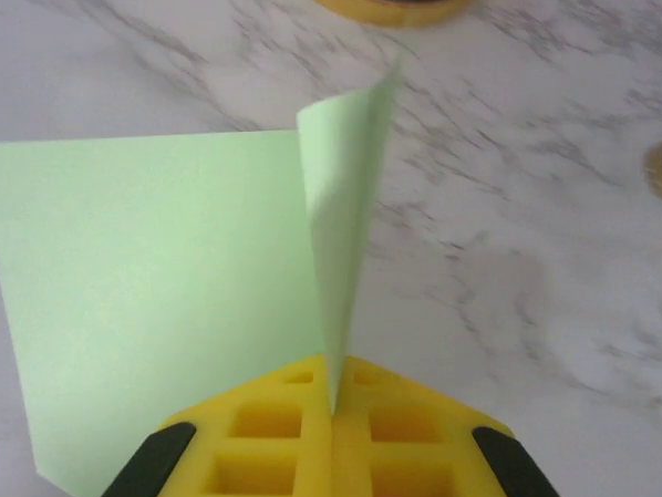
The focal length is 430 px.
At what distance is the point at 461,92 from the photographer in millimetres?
256

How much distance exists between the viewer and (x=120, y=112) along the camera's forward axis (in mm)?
215

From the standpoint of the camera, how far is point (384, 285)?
23.2 centimetres

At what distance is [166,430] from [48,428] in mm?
169

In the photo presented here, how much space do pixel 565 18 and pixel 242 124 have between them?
0.222 metres

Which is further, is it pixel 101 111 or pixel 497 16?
pixel 497 16

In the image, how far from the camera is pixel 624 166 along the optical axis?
0.900 feet

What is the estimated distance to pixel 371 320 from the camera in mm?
229

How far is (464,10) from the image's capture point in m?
0.263

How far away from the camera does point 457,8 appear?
10.04 inches

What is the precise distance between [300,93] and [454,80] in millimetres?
94

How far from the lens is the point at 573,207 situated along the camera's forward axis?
0.862ft

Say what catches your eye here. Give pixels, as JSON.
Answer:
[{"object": "paper plane", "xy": [143, 290]}]

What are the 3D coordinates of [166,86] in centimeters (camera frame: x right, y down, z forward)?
(-8.5, -8.3, 22.1)

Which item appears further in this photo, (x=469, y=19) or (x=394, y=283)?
(x=469, y=19)

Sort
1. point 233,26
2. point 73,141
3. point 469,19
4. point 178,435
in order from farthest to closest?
point 469,19 → point 233,26 → point 73,141 → point 178,435

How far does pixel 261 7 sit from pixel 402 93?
91 millimetres

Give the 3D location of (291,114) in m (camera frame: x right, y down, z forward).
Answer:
(-0.021, -0.072, 0.233)
